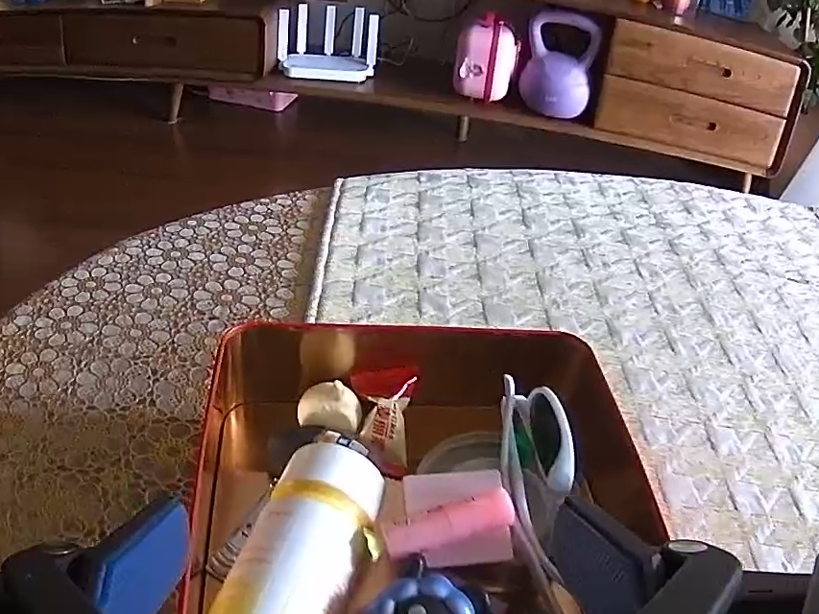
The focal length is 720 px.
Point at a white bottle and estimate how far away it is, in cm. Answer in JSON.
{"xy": [276, 608], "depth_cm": 23.3}
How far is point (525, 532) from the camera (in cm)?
27.9
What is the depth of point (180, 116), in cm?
189.3
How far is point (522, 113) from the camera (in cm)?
167.1
